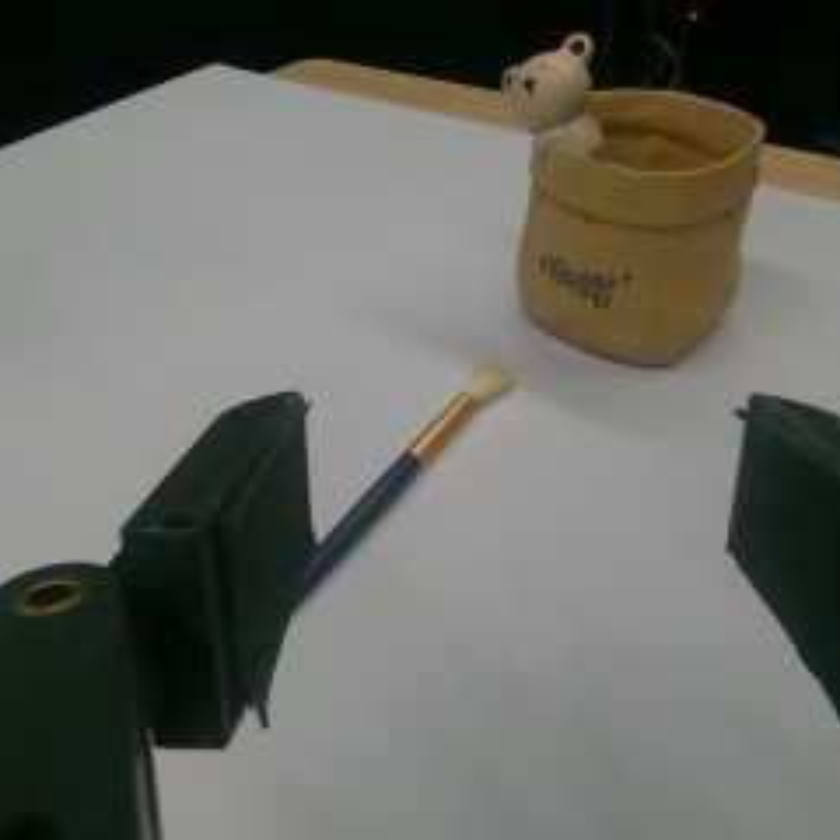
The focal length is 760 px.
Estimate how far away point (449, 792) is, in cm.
17.8
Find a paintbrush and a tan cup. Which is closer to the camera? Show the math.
Paintbrush: at (488, 383), depth ≈ 27.8 cm
Tan cup: at (635, 215), depth ≈ 24.5 cm
Depths: 24.5 < 27.8
Closer to the camera: tan cup
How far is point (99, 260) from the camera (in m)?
0.382
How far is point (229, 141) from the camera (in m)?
0.486
